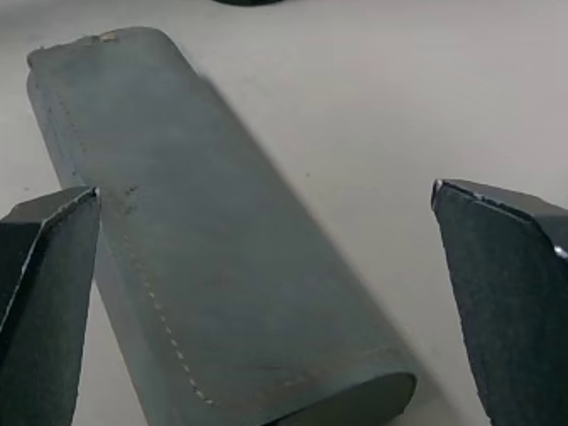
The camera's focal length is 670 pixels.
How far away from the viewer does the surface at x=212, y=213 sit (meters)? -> The camera is 0.172 m from the surface at x=212, y=213.
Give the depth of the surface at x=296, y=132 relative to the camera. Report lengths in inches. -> Somewhere near 9.1 in.
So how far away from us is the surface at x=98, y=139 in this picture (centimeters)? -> It's 18.8 cm away.
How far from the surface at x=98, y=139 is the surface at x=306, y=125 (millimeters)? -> It comes to 77 mm.
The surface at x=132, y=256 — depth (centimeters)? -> It's about 16.1 cm away.
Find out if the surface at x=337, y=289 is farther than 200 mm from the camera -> no
